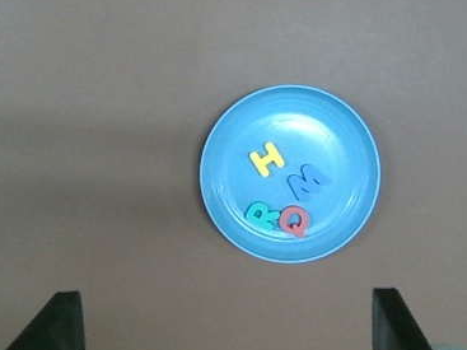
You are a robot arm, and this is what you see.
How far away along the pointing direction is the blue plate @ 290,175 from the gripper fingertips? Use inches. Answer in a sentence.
Only counting the approach direction, the blue plate @ 290,175 is forward of the fingertip plane by 15.2 in.

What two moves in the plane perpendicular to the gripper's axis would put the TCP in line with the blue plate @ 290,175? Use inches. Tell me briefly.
Move 1.9 in to the right and 2.0 in down.

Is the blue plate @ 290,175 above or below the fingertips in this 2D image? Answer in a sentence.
In the 2D image, the blue plate @ 290,175 is above the fingertips.

